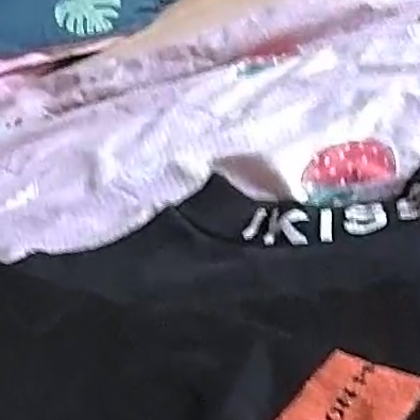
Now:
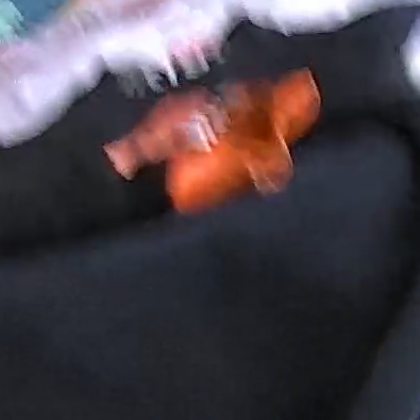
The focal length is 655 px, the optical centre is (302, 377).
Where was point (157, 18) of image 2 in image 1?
[300, 79]
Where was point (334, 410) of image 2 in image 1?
out of view
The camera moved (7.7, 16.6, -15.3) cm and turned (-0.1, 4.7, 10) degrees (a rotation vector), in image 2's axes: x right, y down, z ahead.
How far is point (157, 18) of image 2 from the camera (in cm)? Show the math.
In image 1: (300, 79)
Lens distortion: too large to triangulate
Estimated depth ~ 64.9 cm
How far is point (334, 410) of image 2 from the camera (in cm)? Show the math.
In image 1: out of view, so can't triangulate
Estimated depth ~ 20.0 cm
